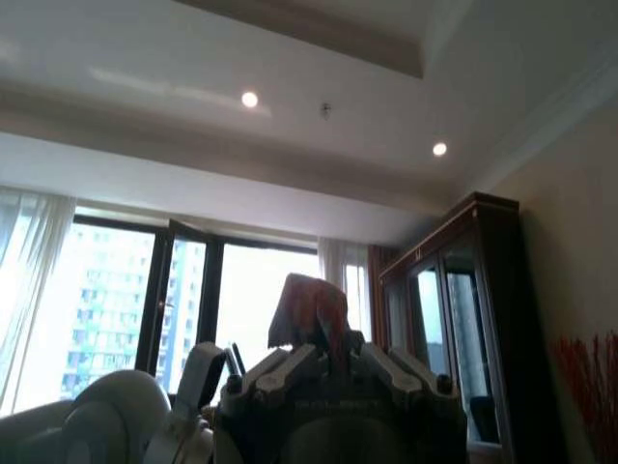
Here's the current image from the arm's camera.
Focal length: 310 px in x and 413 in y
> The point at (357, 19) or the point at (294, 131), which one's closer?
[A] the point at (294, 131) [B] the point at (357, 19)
[B]
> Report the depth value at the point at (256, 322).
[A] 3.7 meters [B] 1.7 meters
[A]
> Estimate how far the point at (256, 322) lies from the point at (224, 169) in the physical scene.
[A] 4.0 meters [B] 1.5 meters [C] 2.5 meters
[B]
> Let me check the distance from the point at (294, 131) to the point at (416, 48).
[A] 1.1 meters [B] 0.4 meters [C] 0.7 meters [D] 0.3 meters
[A]
